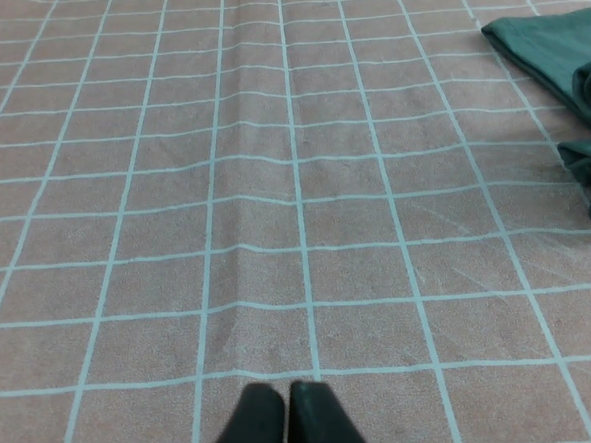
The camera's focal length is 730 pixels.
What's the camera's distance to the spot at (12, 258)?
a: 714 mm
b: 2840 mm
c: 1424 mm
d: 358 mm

d

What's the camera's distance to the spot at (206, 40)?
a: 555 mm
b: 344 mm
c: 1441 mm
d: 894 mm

a

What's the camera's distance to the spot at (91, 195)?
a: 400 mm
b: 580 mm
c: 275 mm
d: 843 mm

a

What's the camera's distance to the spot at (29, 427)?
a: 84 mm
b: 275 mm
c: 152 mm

b

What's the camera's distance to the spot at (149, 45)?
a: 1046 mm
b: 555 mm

b

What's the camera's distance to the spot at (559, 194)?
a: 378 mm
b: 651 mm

a

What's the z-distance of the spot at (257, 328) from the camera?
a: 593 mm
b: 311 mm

b

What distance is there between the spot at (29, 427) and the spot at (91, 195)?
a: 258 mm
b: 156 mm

b

